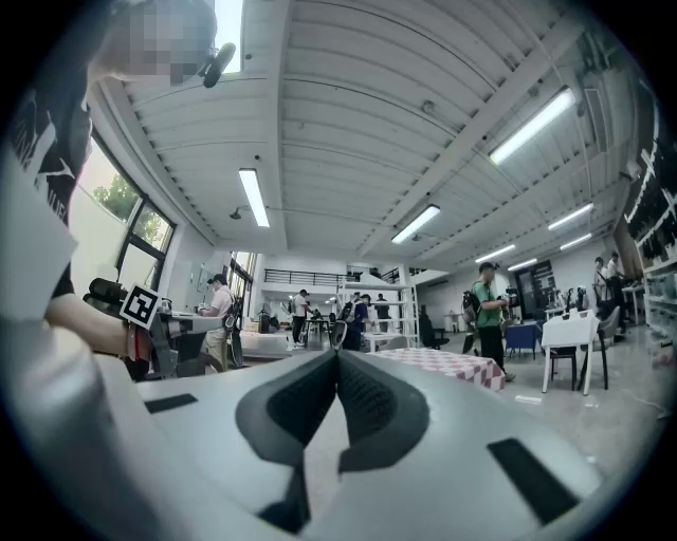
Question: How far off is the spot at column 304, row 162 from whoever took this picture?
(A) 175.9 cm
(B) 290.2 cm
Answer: (A)

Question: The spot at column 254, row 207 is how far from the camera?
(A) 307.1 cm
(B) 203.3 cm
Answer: (B)

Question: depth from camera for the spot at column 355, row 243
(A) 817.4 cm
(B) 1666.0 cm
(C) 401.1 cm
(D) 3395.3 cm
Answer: (C)

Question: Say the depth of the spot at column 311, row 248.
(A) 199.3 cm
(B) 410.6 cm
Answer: (B)

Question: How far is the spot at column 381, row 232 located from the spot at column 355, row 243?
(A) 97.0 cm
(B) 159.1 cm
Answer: (A)

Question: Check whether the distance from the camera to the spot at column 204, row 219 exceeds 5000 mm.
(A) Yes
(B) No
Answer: (B)

